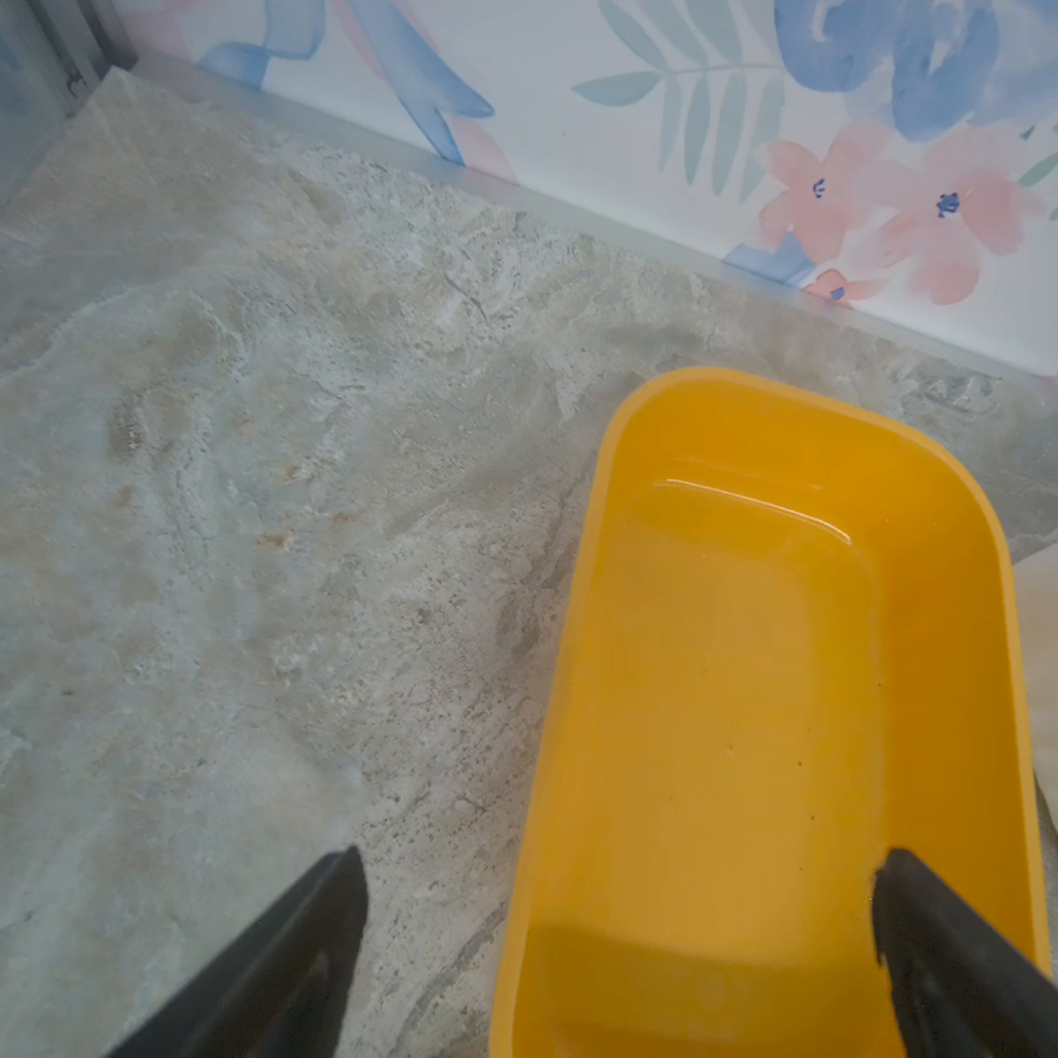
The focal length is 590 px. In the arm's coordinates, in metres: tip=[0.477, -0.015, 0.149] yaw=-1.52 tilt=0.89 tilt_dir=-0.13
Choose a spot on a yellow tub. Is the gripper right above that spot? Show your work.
Yellow tub: at (1003, 587)
Spot straight below the gripper: (533, 845)
Offset right in the picture: about 0.167 m
Offset up in the picture: about 0.083 m
Picture right, in the arm's axes = (cos(yaw), sin(yaw)) = (cos(-1.52), sin(-1.52)) = (0.051, -0.999)
Picture up, in the arm's axes = (-sin(yaw), cos(yaw)) = (0.999, 0.051)
Move = offset right * picture right + offset up * picture up = 0.167 * (0.051, -0.999) + 0.083 * (0.999, 0.051) = (0.091, -0.163) m
New position = tip + move = (0.477, -0.015) + (0.091, -0.163) = (0.568, -0.178) m
Distance to move = sqrt(0.091^2 + (-0.163)^2) = 0.187 m
Lined up (within 0.02 m)? 0.187 >= 0.02, so no
